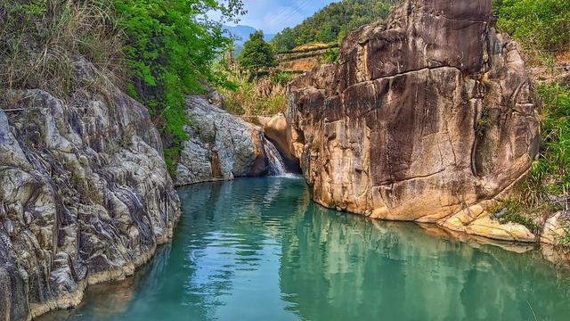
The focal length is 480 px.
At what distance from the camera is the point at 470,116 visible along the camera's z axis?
11484 mm

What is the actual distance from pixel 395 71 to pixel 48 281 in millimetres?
9294

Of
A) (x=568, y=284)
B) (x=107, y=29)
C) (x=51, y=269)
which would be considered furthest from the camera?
(x=107, y=29)

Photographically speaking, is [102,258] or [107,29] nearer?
[102,258]

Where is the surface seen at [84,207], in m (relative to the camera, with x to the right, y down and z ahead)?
(-2.67, 0.62, 6.32)

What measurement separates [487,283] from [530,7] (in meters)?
12.2

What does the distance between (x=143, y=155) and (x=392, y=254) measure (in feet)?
16.8

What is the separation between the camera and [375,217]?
12.5 meters

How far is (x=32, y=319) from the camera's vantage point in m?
4.98

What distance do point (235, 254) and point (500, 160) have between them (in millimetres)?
6804

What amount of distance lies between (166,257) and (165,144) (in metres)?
8.36

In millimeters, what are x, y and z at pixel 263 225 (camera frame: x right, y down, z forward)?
(-539, 1594, 11727)

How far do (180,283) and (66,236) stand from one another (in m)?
1.89

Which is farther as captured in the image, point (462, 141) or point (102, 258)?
point (462, 141)

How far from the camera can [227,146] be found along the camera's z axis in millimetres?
21828

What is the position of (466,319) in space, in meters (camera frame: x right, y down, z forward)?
(2.39, 2.10, 6.27)

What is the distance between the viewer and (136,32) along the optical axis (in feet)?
35.3

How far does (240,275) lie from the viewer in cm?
746

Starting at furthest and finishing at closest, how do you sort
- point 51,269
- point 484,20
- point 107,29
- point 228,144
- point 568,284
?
1. point 228,144
2. point 484,20
3. point 107,29
4. point 568,284
5. point 51,269

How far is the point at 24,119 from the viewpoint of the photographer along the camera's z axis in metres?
6.14

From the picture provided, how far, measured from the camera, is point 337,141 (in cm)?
1352

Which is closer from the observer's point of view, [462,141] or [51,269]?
[51,269]

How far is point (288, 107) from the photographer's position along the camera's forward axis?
62.5 ft
